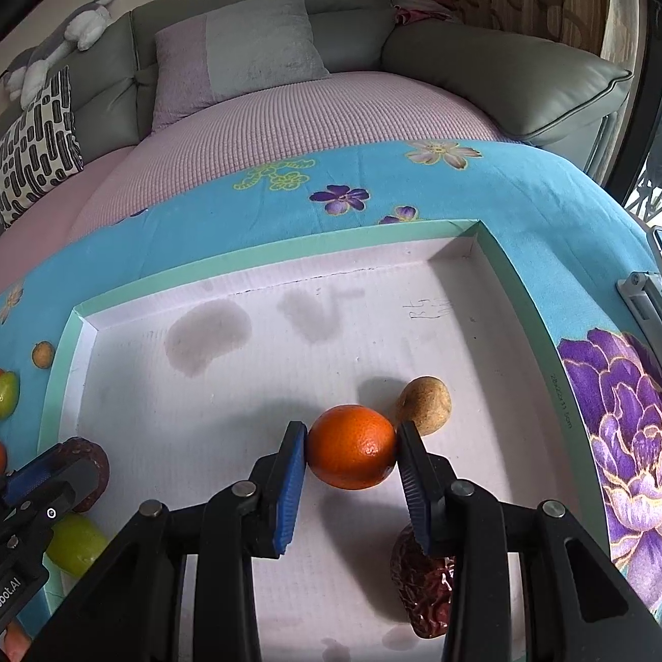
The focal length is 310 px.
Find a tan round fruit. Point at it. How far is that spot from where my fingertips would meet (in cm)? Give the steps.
Where the fingertips would meet: pixel (350, 436), depth: about 12.9 cm
Tan round fruit: pixel (424, 403), depth: about 12.3 cm
Ahead = object depth - fingertip depth = 12.3 - 12.9 = -0.6 cm
Right of the fingertips: about 3.0 cm
Down from the fingertips: about -1.5 cm
Distance = sqrt(ahead^2 + right^2 + down^2) = sqrt((-0.6)^2 + 3.0^2 + (-1.5)^2) = 3.4 cm
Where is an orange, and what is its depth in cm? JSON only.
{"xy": [351, 442], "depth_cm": 10.5}
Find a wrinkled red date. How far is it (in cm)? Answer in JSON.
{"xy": [424, 580], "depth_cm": 8.4}
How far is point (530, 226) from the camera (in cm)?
19.9
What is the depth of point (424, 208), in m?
0.22
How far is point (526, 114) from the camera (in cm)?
29.0
